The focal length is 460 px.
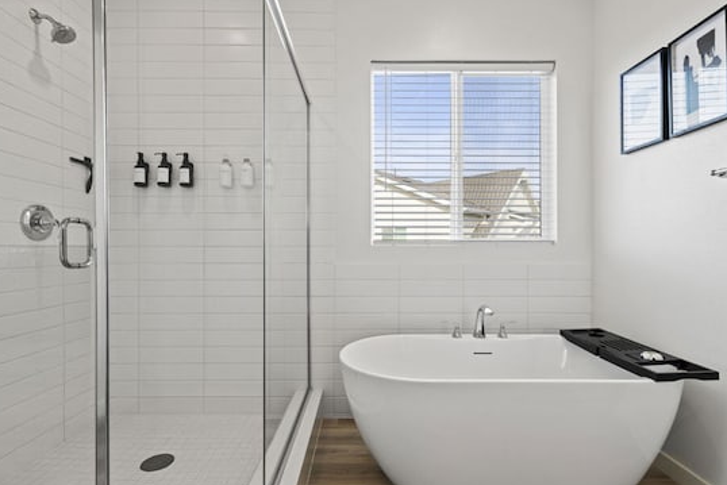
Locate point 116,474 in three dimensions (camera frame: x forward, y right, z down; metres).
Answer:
(1.56, -0.84, 0.80)

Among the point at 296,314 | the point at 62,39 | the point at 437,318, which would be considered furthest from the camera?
the point at 437,318

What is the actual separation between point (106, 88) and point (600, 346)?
2.36 m

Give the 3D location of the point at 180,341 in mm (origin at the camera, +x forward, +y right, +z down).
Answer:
(1674, -669, 362)

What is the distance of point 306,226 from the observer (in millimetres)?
2758

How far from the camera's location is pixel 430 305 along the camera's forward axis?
2845 mm

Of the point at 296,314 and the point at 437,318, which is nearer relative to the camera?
the point at 296,314

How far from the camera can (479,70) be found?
2906 mm

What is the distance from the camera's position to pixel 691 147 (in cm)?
200

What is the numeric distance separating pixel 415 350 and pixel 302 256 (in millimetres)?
851

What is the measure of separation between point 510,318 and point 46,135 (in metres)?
2.52

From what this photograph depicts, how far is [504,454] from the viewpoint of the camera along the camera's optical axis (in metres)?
1.70

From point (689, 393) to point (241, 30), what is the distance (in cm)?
239

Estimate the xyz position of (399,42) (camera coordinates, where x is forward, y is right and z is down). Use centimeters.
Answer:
(288, 23, -125)

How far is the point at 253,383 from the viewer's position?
1.66m

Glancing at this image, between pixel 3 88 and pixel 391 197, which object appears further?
pixel 391 197

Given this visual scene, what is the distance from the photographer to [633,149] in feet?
7.87

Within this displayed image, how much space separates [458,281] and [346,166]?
1.01 meters

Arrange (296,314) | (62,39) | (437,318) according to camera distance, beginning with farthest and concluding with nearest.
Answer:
(437,318)
(296,314)
(62,39)

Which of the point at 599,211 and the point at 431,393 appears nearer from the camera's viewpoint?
the point at 431,393

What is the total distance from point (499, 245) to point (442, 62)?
1.20 metres

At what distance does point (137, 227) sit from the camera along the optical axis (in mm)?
1598

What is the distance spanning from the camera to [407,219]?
115 inches
